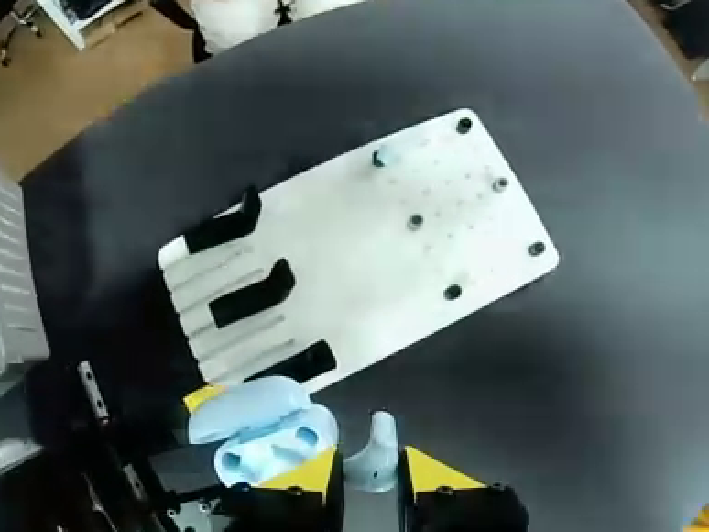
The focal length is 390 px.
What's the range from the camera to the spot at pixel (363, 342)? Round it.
Depth: 11 in.
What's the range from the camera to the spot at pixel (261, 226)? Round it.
Depth: 12 in.
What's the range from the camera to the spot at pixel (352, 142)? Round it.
Depth: 13 in.
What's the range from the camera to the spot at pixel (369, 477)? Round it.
Depth: 4 in.
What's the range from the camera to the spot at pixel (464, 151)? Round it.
Depth: 12 in.
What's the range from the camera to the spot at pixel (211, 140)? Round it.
Depth: 13 in.
